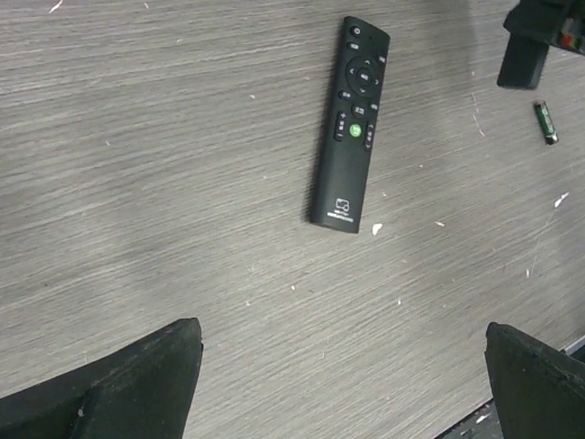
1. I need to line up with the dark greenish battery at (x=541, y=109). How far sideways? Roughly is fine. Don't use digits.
right nineteen centimetres
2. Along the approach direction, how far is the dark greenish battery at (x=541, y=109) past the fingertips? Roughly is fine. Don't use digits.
thirty-four centimetres
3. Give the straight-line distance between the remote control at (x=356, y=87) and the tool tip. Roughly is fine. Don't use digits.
twenty-five centimetres
